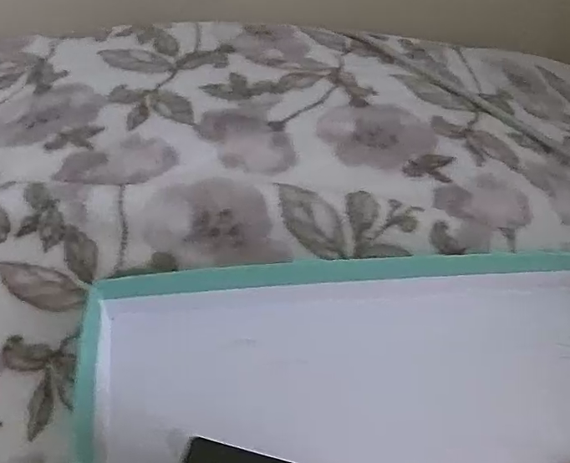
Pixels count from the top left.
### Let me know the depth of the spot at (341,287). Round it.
23 centimetres

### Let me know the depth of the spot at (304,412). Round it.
21 centimetres

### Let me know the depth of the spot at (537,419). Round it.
22 centimetres

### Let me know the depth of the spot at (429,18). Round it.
42 centimetres

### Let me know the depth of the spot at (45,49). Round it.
35 centimetres

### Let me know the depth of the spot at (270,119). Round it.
31 centimetres

